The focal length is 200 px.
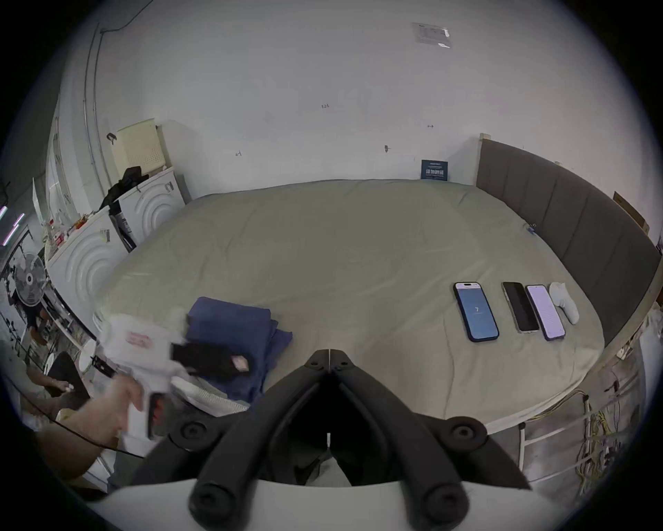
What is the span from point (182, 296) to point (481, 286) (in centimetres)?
78.6

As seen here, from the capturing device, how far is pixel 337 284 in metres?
0.439

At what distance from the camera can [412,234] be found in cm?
56.2

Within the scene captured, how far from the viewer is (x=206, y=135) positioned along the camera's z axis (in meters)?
1.034

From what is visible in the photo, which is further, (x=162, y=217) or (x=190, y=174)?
(x=190, y=174)

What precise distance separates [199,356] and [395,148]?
4.169 feet

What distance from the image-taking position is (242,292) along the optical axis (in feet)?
1.459

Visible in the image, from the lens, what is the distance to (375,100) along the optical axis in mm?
831

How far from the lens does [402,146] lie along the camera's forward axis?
0.983 metres

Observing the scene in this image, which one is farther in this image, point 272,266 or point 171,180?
point 171,180

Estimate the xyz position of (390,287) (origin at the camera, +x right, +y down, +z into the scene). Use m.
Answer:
(0.130, 0.048, 0.416)

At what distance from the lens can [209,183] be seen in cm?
128.8

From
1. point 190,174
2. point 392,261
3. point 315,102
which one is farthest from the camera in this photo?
point 190,174

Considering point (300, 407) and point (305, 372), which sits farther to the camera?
point (305, 372)

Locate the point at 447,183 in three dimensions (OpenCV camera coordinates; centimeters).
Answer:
(68.5, -48.5, 96.4)

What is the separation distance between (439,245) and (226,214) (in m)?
0.929

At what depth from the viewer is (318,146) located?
105.5cm

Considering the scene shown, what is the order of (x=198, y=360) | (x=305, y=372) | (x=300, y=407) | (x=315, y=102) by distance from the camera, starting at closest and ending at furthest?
(x=300, y=407) → (x=305, y=372) → (x=198, y=360) → (x=315, y=102)

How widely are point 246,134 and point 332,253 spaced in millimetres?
1125

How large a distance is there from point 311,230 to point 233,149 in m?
1.040

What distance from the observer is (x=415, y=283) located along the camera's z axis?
0.415 metres

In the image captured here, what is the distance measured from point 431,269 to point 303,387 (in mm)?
453

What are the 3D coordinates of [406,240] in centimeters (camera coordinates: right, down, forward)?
(21.7, -7.5, 54.1)
